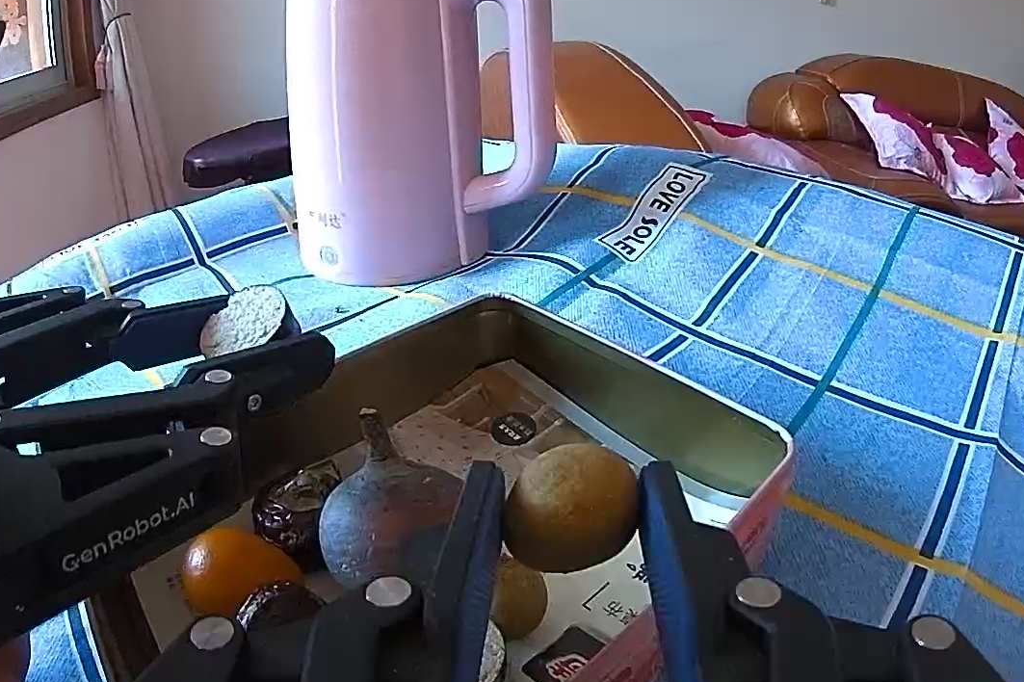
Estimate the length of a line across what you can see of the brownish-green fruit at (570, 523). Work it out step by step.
True span ≈ 2.5 cm
Edge pixels: (570, 444), (570, 570)
Span in pixels = 570 − 444 = 126 px
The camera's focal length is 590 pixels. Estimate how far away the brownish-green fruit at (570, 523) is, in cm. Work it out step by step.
Distance from the camera = focal length × true span / span in pixels = 590 × 2.5 / 126 = 11.7 cm
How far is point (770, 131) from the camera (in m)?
2.198
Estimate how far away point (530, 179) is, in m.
0.347
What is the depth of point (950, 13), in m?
2.294
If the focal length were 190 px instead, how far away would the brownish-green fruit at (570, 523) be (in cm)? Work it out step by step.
Distance from the camera = focal length × true span / span in pixels = 190 × 2.5 / 126 = 3.8 cm
